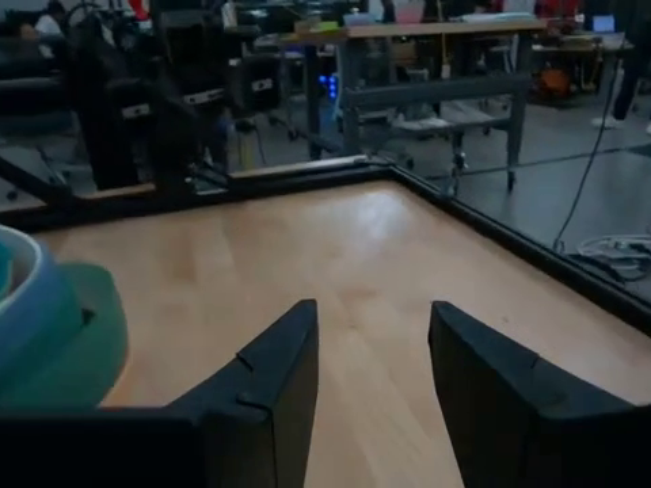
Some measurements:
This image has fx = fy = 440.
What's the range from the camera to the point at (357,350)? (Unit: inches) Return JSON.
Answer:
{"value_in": 14.1}
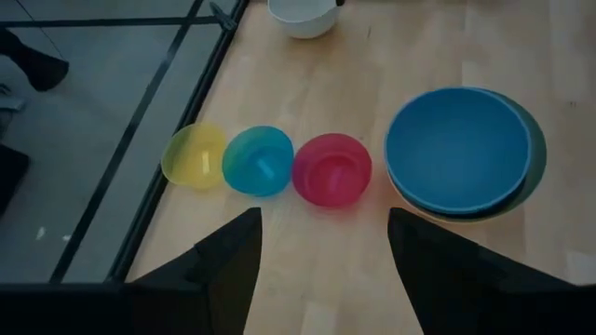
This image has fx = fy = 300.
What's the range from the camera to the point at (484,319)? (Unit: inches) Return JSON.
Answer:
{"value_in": 2.4}
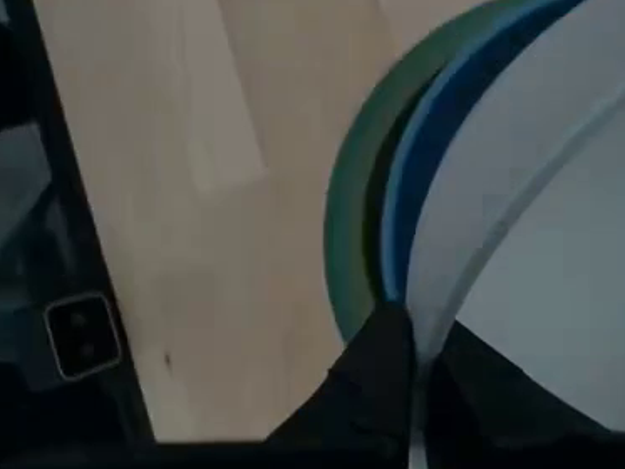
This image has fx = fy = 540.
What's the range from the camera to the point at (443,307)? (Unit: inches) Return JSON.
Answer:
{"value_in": 3.1}
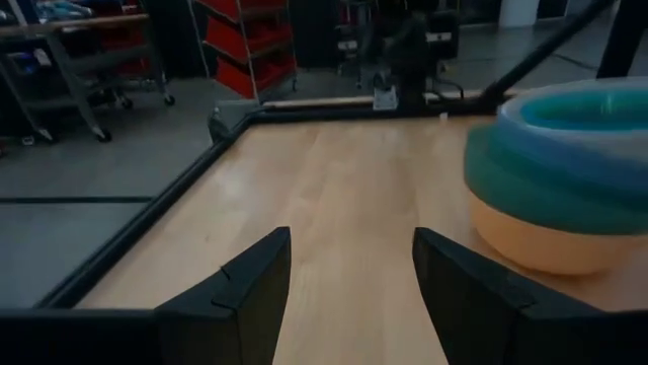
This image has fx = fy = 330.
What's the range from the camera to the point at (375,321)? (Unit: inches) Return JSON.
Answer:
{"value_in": 11.0}
